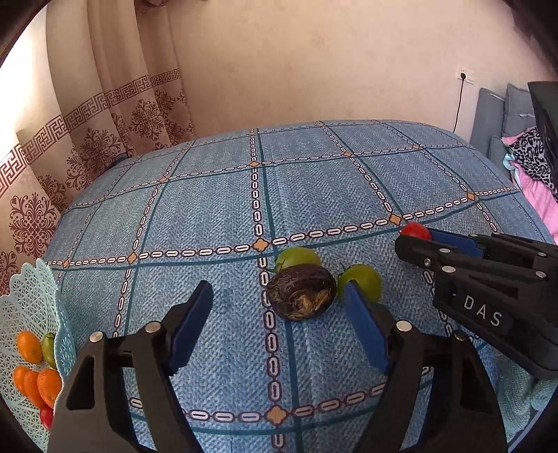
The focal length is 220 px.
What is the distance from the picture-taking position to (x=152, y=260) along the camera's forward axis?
0.169 metres

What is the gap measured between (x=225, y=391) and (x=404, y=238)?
153mm

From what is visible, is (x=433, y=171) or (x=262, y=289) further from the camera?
(x=433, y=171)

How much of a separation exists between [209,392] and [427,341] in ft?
0.396

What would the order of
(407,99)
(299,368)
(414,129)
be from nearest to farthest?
(299,368), (414,129), (407,99)

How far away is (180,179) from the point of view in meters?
0.254

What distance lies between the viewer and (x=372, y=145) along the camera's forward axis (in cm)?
28.6

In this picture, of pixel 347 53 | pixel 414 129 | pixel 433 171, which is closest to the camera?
pixel 433 171

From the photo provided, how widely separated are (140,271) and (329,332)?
16.3 centimetres

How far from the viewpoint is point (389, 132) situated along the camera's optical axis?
1.037ft

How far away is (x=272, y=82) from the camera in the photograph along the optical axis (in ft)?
2.548

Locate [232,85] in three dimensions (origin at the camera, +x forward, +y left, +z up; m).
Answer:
(0.775, 0.192, 0.625)

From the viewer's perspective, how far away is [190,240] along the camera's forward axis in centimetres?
18.4

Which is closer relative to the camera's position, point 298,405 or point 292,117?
point 298,405

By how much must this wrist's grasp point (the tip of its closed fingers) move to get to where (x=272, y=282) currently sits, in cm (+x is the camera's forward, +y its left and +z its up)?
(-1.0, 0.2, 0.4)

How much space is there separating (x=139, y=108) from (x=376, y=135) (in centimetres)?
63.7

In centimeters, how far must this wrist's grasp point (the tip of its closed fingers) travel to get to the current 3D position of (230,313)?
4.0

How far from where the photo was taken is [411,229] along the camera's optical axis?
136 mm

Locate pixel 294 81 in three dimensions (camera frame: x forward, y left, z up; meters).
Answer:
(0.776, -0.080, 0.646)

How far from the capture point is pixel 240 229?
19.0 cm

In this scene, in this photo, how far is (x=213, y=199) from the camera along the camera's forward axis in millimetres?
221

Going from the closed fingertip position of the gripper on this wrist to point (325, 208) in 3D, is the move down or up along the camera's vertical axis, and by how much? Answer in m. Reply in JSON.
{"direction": "up", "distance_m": 0.054}

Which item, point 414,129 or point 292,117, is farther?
point 292,117

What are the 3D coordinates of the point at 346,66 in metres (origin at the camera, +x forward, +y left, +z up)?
(0.720, -0.310, 0.724)

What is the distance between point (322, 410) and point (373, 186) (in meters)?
0.208

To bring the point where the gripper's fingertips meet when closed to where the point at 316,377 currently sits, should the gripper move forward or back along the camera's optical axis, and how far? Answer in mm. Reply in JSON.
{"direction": "back", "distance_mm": 28}

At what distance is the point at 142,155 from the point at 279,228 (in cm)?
37.3
